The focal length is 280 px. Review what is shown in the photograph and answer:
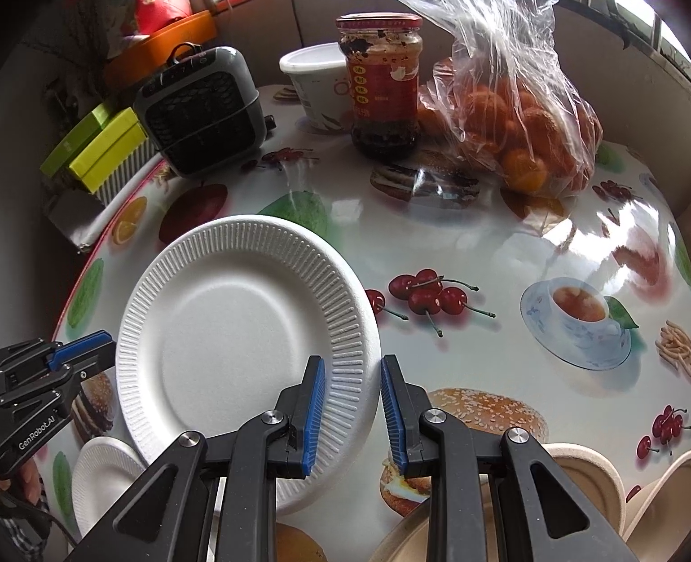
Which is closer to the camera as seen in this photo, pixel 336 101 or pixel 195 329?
pixel 195 329

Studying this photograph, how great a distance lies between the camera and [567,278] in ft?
0.51

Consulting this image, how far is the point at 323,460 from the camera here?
10.1 cm

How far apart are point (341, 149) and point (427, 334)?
19.5cm

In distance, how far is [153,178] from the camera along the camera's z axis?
29.5cm

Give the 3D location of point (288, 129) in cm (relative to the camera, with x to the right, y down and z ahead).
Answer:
(-6.9, -18.4, 29.3)

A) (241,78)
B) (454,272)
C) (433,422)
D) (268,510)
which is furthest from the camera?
(241,78)

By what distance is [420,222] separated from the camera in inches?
7.59

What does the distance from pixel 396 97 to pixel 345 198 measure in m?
0.10

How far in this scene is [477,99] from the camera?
177 mm

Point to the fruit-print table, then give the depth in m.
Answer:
[507,239], 0.176 m

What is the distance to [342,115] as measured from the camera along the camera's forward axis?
25.0cm

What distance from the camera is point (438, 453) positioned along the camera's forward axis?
6.3 centimetres

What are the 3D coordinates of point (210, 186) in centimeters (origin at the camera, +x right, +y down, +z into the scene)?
(-14.3, -10.1, 25.7)

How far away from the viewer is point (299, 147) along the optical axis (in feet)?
0.87

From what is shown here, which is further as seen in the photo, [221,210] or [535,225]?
[221,210]

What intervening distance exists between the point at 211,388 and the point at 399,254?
0.14 meters

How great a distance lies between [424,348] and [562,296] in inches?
4.33
